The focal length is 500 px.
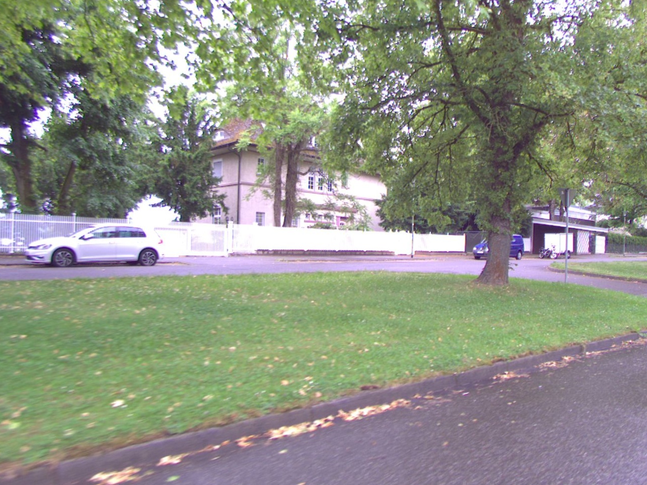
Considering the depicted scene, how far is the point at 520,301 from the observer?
34.4 feet

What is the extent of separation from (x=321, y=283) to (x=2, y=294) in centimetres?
598

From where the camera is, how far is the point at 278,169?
96.0 feet

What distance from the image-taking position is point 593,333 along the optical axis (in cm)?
788

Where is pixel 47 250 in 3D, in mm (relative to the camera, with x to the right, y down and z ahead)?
(-8580, 240, 16297)

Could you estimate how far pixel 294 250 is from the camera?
2807cm

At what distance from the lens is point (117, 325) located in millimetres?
6788

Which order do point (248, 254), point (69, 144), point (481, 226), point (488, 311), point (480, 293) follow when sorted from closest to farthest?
point (488, 311)
point (480, 293)
point (481, 226)
point (69, 144)
point (248, 254)

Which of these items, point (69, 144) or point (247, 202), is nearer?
point (69, 144)

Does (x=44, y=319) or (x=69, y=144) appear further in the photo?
(x=69, y=144)

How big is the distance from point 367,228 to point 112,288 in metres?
25.4

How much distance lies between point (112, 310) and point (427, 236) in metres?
30.6

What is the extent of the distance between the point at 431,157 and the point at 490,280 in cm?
502

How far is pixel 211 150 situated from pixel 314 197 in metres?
8.15

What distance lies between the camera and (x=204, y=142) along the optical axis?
1218 inches

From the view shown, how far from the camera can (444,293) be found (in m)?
10.9

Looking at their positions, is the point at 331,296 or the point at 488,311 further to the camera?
the point at 331,296

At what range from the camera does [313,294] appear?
9.93 metres

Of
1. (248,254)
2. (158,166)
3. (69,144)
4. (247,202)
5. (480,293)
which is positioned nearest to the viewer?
(480,293)

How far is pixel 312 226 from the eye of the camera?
34651 millimetres

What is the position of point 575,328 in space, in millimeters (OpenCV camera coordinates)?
(4328, 1423, 8205)

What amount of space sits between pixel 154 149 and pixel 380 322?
92.3 ft

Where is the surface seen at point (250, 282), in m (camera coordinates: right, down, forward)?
(-1.54, 0.84, 10.86)
